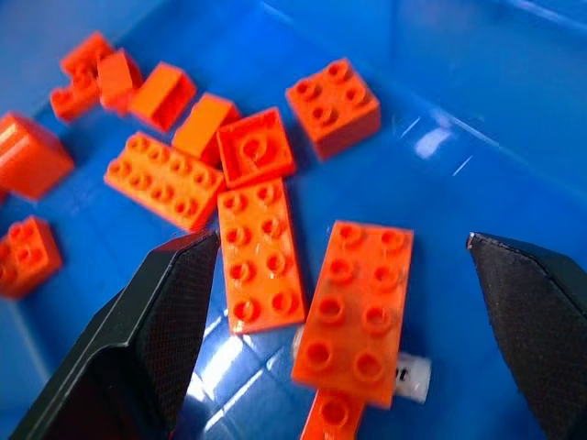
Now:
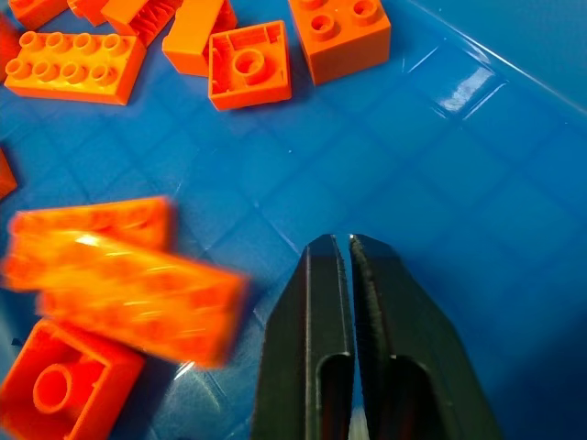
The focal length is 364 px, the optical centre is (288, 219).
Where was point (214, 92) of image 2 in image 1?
[230, 178]
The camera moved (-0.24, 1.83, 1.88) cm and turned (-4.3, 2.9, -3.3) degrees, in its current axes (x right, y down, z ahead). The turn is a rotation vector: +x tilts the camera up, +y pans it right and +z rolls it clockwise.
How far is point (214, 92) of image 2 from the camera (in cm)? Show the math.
In image 1: (230, 178)
Lens distortion: small
Corrected for the turn = (230, 178) rotated by (4.3, -2.9, 3.3) degrees = (213, 146)
Disparity in y = 146 − 92 = 54 px
Pixels from centre = 146 − 219 = -73 px
Depth = (focal length × move down − pixels from centre × move ahead) / disparity = (364 × 1.83 − (-73) × 1.88) / 54 = (666.12 − (-137.24)) / 54 = 803.36 / 54 = 14.9 cm
